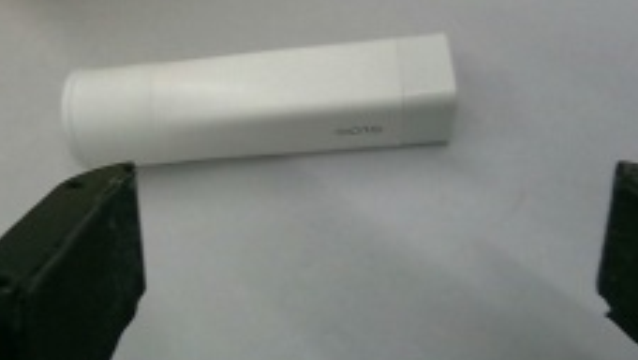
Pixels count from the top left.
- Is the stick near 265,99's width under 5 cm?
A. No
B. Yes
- B
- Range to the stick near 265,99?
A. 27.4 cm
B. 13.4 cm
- B
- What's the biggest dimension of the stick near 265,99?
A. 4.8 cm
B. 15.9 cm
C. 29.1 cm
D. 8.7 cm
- D
